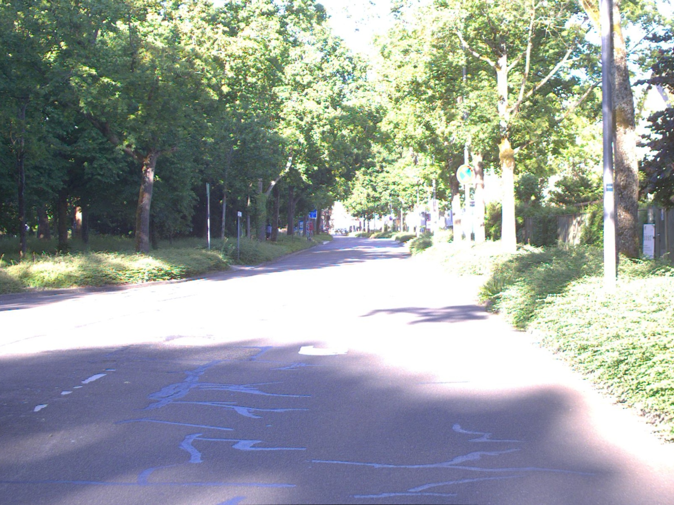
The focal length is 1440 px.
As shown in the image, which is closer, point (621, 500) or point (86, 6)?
point (621, 500)

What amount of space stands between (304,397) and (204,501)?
4738mm

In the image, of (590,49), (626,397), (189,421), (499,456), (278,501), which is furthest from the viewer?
(590,49)

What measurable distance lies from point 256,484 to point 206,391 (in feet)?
15.0

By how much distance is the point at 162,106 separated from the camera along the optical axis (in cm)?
4582

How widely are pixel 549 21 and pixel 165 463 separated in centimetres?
3430

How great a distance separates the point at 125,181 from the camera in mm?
65325

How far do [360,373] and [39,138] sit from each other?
42.4 meters

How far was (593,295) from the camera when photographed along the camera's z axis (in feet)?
54.9

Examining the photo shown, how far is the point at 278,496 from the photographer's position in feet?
26.2

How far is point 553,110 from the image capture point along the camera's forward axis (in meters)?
45.2

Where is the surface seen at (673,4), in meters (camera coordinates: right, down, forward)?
(9.55, -6.99, 40.85)

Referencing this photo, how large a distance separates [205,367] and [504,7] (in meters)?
25.2

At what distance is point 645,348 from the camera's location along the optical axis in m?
11.8

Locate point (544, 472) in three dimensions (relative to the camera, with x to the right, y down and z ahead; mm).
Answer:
(1263, 1334, 8777)

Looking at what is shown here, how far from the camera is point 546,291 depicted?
67.7ft

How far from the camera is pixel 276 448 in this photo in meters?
9.63

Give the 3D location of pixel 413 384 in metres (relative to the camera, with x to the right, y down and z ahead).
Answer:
(0.72, 1.22, 13.44)

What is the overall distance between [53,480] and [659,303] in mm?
6974

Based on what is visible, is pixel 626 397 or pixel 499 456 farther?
pixel 626 397

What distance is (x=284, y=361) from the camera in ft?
51.5

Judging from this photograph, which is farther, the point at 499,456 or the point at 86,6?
the point at 86,6

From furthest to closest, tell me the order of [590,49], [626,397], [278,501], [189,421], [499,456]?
1. [590,49]
2. [626,397]
3. [189,421]
4. [499,456]
5. [278,501]
